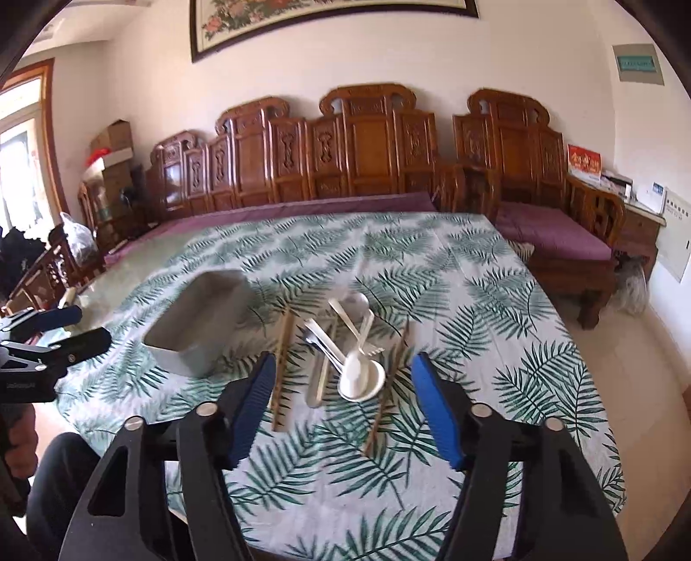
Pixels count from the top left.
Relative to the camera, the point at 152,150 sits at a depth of 144 centimeters.
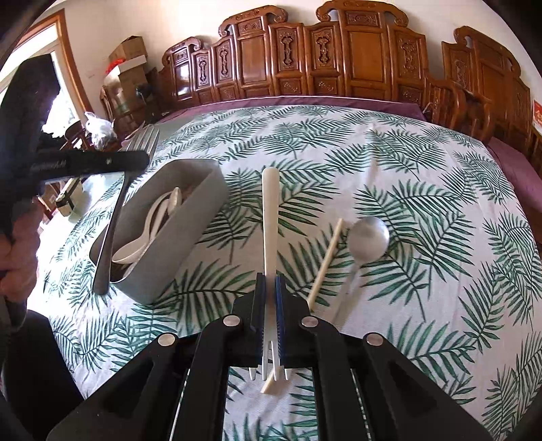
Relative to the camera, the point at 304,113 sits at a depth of 48 centimeters.
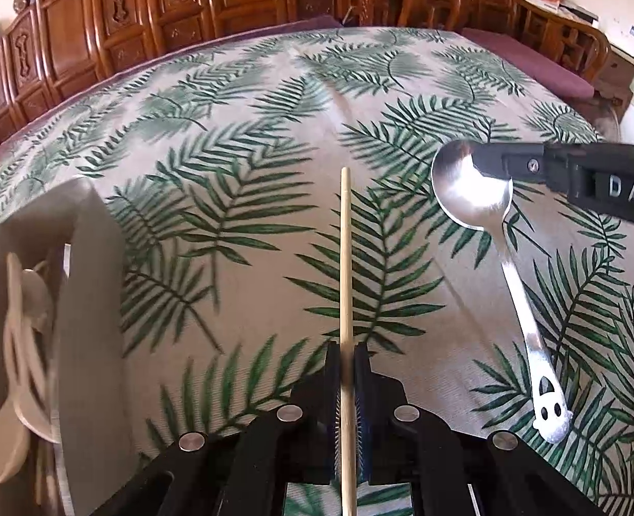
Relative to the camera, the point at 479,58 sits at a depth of 39 centimeters.
